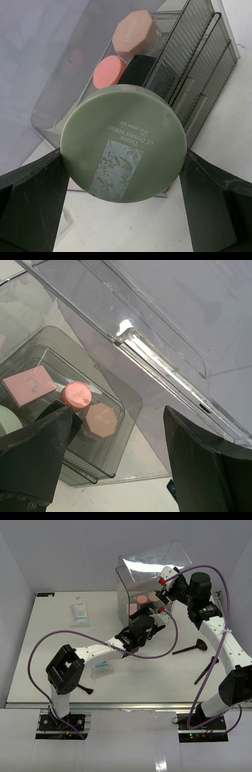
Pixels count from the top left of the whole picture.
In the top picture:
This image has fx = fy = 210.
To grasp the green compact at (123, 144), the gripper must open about 0.075 metres.
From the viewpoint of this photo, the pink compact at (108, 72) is 0.297 metres away.
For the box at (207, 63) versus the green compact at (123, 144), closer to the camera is the green compact.
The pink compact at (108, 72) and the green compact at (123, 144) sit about 0.200 metres from each other.
